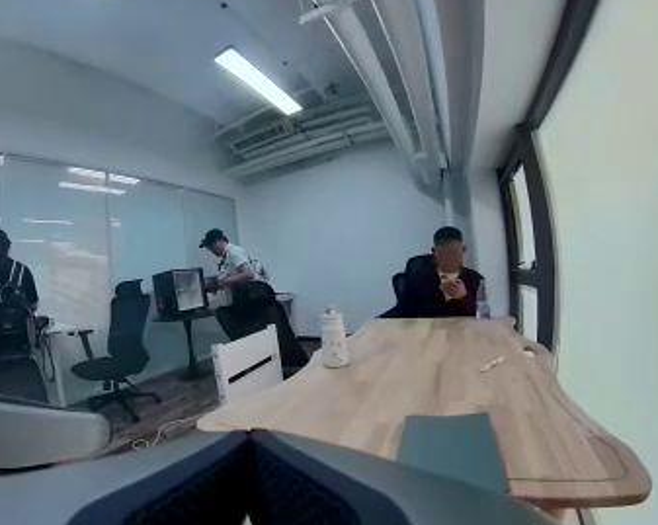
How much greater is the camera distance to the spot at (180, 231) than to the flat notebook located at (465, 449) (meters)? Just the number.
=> 2.97
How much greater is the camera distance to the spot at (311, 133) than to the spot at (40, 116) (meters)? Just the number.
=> 1.91
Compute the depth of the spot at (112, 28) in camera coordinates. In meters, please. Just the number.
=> 1.78
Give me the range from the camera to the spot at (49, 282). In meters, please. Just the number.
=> 1.84
